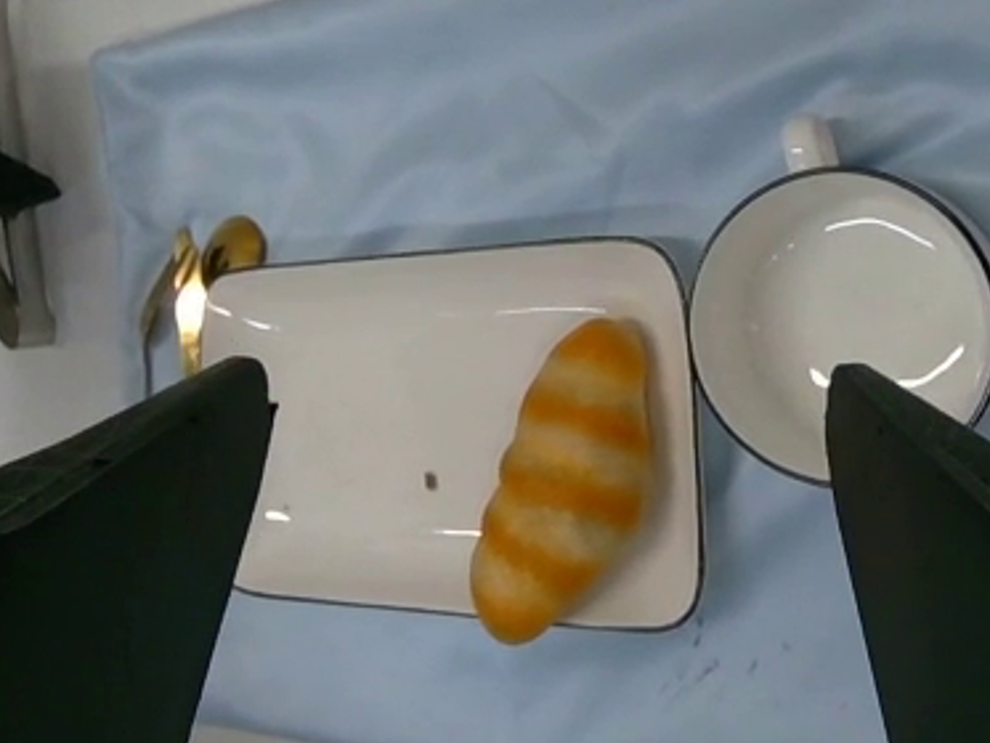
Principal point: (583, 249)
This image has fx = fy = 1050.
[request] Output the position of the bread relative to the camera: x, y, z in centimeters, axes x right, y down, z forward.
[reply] (-0.7, 8.5, 39.1)
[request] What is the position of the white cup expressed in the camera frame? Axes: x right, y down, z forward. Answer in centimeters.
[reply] (9.7, 2.5, 38.1)
